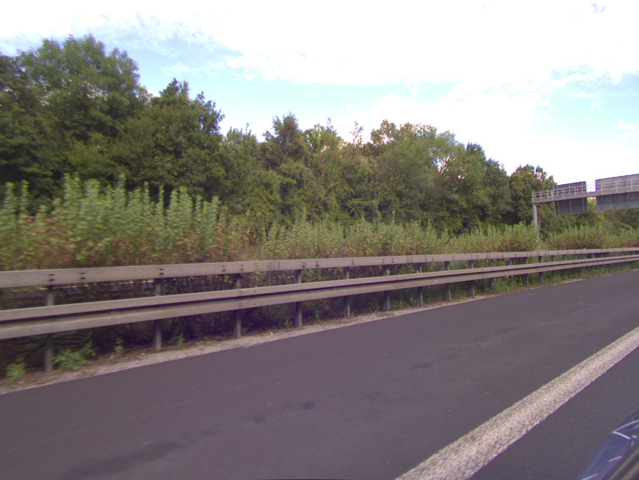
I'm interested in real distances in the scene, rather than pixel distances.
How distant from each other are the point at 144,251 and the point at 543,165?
7300 cm

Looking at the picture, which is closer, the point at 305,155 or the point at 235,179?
the point at 235,179

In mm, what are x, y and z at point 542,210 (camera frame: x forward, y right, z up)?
(61890, 34223, 4352)

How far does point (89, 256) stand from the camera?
18.7 feet

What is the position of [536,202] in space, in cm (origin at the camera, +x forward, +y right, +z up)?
(5774, 3112, 523)

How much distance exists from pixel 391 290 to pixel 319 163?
3033 cm

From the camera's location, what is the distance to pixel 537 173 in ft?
218

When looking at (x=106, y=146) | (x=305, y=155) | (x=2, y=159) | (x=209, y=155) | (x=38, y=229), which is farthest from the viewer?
(x=305, y=155)

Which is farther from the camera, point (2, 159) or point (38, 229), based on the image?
point (2, 159)

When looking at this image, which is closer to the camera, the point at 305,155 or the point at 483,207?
the point at 305,155

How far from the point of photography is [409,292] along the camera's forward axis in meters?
10.7

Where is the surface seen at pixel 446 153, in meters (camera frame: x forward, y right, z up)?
(44.63, 14.14, 9.27)

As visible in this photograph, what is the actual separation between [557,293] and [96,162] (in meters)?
24.1

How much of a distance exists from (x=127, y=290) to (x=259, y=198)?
997 inches

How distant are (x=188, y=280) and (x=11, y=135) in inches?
749

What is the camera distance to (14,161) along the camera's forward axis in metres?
19.6

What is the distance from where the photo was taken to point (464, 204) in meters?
50.1

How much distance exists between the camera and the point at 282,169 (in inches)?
1359

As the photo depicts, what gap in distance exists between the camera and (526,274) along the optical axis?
1511 cm

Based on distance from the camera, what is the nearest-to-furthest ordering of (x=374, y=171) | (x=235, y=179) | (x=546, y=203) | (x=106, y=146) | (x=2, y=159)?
(x=2, y=159) < (x=106, y=146) < (x=235, y=179) < (x=374, y=171) < (x=546, y=203)

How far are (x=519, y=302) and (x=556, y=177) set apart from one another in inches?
2640

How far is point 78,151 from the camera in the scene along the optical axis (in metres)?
22.0

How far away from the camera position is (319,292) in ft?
24.0
